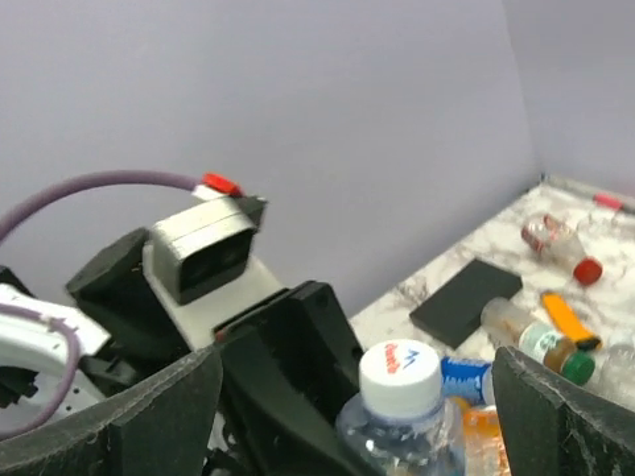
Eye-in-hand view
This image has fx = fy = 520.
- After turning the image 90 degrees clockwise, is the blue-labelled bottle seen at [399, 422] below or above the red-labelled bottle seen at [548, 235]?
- above
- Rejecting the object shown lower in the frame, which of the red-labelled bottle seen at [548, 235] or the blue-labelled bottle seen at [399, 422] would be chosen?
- the red-labelled bottle
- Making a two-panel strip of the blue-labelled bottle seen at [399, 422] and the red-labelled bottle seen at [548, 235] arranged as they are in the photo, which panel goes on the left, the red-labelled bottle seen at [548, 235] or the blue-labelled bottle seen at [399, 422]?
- the blue-labelled bottle
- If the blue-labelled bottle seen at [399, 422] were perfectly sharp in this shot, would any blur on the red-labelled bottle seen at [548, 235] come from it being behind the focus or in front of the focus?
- behind the focus
